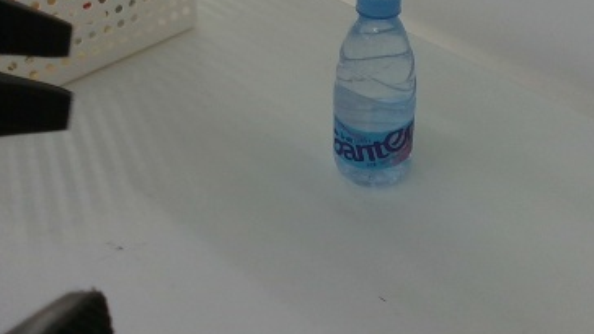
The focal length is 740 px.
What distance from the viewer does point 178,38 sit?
78.3cm

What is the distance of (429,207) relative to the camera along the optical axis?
584 mm

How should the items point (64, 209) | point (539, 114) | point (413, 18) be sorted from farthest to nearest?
point (413, 18) > point (539, 114) > point (64, 209)

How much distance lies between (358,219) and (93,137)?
24.7 cm

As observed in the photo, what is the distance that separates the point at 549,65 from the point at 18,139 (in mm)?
510

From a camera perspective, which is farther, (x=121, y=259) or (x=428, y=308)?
(x=121, y=259)

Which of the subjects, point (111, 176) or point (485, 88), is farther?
point (485, 88)

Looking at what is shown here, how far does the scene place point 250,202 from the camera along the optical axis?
0.588 m

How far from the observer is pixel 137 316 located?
507mm

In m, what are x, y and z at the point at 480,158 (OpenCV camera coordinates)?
(0.160, -0.007, 0.632)

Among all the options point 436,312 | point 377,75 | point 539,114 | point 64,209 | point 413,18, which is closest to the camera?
point 436,312

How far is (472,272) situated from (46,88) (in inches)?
12.41

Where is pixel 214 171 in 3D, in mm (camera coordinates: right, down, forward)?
(-68, 4, 617)

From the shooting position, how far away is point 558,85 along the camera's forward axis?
2.439 ft

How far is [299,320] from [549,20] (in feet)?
1.367

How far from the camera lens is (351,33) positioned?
54.8 cm

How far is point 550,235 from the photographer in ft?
1.839

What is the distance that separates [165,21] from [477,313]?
1.485ft

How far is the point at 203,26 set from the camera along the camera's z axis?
2.625 ft

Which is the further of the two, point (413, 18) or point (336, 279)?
point (413, 18)

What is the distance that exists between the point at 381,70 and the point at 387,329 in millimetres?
187

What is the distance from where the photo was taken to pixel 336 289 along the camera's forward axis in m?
0.520

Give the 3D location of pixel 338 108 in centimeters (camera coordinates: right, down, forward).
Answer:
(3.3, -4.6, 58.0)
